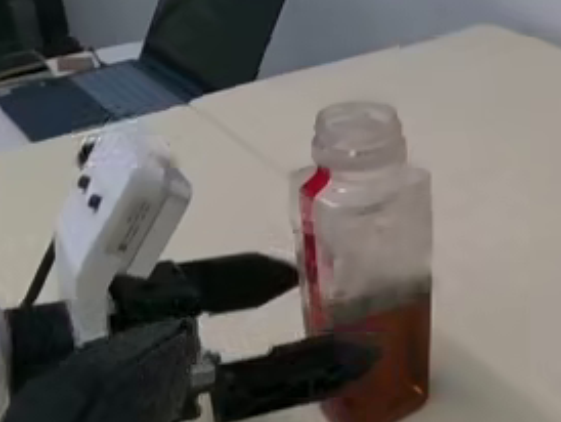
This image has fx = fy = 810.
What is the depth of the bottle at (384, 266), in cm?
35.2
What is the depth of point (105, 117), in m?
0.994
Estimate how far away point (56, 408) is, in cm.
7.2
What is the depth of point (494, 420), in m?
0.395
